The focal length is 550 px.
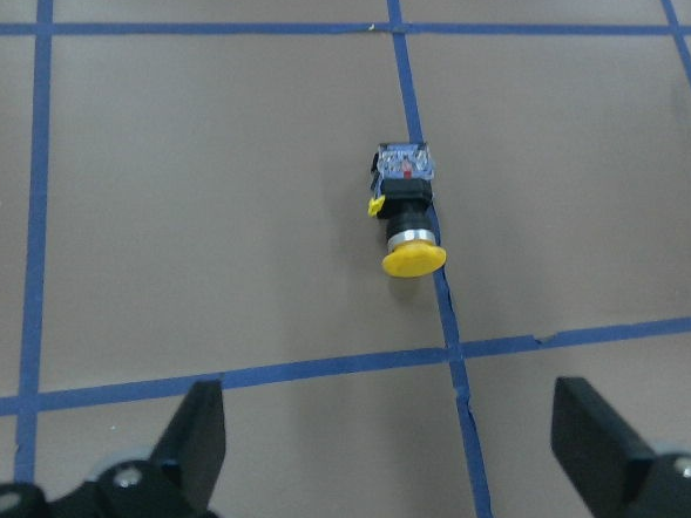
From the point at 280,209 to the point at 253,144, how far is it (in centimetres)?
4.8

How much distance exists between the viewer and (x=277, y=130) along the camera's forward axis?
0.361 m

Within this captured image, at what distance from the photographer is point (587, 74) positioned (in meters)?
0.419

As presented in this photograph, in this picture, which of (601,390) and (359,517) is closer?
(359,517)

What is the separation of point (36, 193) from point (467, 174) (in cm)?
27.0

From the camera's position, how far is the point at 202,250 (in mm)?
327

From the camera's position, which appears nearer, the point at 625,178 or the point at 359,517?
the point at 359,517

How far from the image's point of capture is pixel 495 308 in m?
0.345

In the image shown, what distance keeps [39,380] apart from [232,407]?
102 mm

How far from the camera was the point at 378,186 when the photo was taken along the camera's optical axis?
1.105 feet

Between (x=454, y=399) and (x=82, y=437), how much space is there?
20.4 cm

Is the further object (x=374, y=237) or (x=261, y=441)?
(x=374, y=237)

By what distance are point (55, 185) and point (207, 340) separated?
0.427 ft

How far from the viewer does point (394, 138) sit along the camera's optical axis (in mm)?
374

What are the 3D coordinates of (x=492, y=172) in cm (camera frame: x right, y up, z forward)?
(10.1, 5.9, 37.7)

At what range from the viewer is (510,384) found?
33.0 centimetres

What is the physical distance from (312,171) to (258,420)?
0.157m

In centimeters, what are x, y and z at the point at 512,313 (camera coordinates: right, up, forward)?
(10.5, -3.4, 34.6)

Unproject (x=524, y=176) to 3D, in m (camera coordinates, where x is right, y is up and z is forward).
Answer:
(0.124, 0.057, 0.380)

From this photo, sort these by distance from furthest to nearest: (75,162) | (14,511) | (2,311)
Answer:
(75,162) → (2,311) → (14,511)

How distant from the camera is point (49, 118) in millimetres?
338

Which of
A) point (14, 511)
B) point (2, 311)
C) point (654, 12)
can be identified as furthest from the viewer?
point (654, 12)

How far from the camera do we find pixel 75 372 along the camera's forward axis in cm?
29.4
